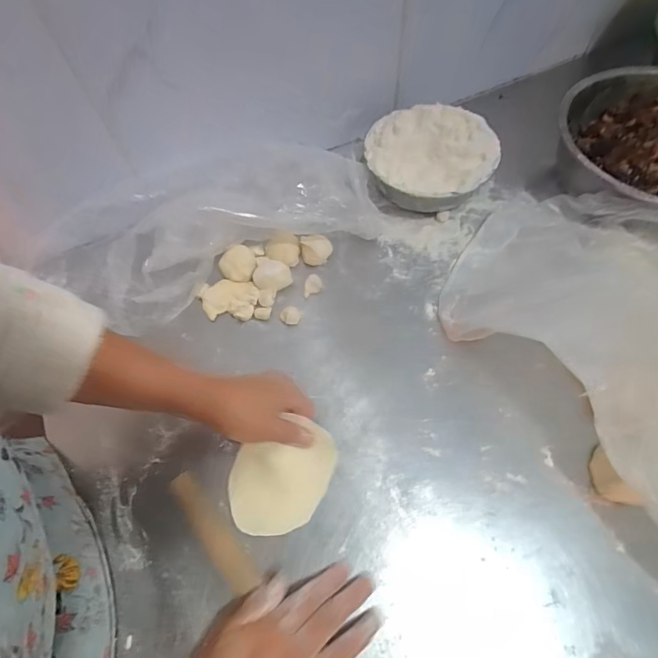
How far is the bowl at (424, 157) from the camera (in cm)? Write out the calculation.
Edges: (363, 155), (500, 155)
Real size ≈ 18.8 cm
Apparent size = 500 - 363 = 137 px
Focal length ≈ 400 px
Depth = focal length · real size / apparent size = 400 · 18.8 / 137 = 54.9 cm
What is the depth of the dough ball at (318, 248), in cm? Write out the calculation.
Edges: (300, 250), (333, 250)
Real size ≈ 4.3 cm
Apparent size = 333 - 300 = 33 px
Depth = focal length · real size / apparent size = 400 · 4.3 / 33 = 52.1 cm
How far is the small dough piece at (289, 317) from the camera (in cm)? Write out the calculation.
Edges: (279, 315), (301, 315)
Real size ≈ 2.7 cm
Apparent size = 301 - 279 = 22 px
Depth = focal length · real size / apparent size = 400 · 2.7 / 22 = 49.1 cm
